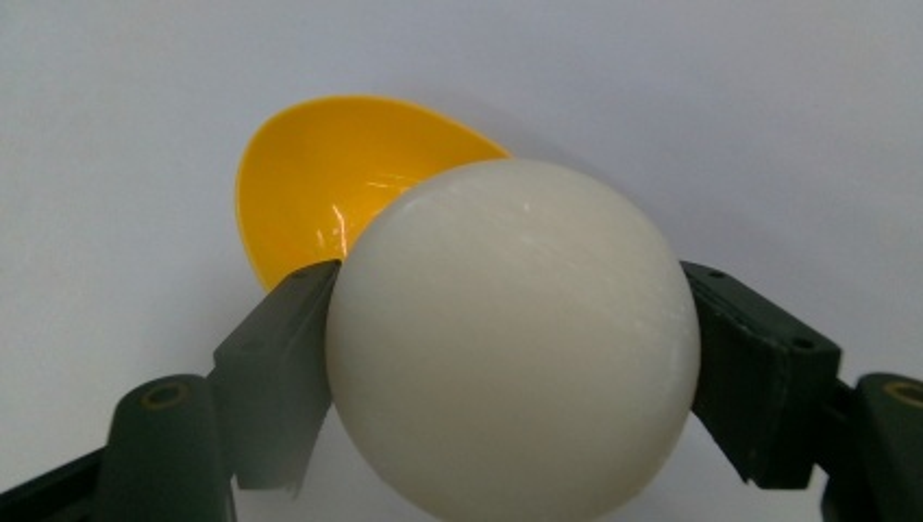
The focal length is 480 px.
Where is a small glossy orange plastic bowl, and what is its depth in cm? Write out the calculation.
Location: (345, 148)
Edges: (240, 228), (431, 111)
Span in pixels = √((431 − 240)² + (228 − 111)²) = 224 px
Actual span ≈ 6.8 cm
Distance from the camera = focal length × actual span / span in pixels = 480 × 6.8 / 224 = 14.6 cm
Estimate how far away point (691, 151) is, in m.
0.188
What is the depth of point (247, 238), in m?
0.141
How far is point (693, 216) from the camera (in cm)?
18.1
